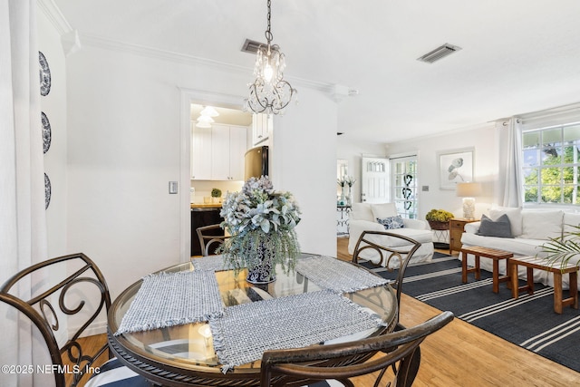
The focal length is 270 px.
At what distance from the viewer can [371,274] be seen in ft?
4.46

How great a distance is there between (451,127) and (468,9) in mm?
4081

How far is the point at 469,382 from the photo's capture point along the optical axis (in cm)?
162

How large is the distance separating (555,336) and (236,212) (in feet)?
8.88

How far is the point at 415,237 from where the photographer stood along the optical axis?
4.16 metres

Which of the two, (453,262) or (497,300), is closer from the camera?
(497,300)

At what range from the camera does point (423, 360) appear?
1.85 metres

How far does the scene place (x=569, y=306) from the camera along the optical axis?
264 centimetres

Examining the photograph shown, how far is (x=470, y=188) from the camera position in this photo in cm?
484

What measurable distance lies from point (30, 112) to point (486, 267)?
498 cm

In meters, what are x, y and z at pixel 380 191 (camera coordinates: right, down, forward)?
(2.41, -0.05, 7.19)

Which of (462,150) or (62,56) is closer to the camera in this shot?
(62,56)

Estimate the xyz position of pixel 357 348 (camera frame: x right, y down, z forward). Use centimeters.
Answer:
(13, 29, 50)

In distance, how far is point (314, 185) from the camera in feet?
9.98

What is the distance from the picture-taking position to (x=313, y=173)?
9.97 ft

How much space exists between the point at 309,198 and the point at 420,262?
97.3 inches

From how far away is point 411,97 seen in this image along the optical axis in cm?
361

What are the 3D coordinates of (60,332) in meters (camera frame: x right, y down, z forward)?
(-1.71, 1.03, 2.00)

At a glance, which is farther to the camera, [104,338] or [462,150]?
[462,150]

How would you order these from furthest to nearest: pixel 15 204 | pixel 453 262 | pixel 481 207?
1. pixel 481 207
2. pixel 453 262
3. pixel 15 204

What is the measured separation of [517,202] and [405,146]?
9.30 feet

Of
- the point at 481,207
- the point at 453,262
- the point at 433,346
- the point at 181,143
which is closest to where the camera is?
the point at 433,346

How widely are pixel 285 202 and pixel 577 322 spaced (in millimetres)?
2951
